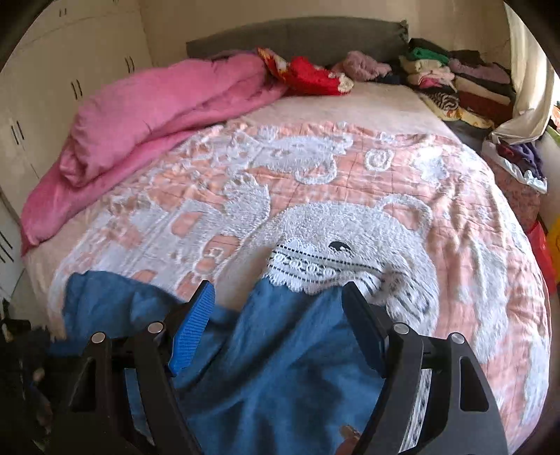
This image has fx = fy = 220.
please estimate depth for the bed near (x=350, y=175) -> 358 mm
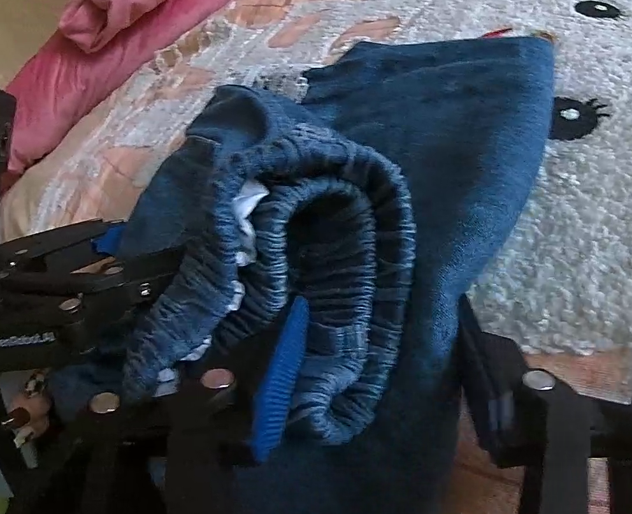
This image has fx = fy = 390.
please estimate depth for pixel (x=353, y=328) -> 105 mm
